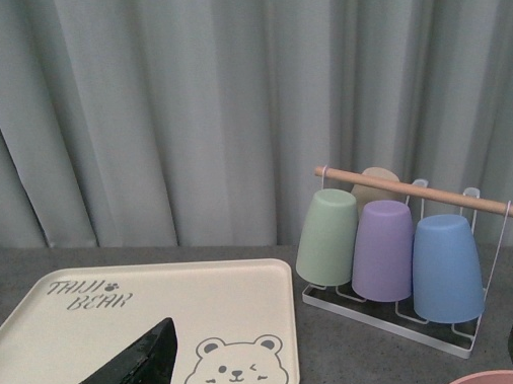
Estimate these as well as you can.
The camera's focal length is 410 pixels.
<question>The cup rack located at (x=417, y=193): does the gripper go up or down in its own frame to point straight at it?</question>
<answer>down</answer>
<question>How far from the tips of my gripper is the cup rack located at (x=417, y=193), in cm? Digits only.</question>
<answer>41.5</answer>
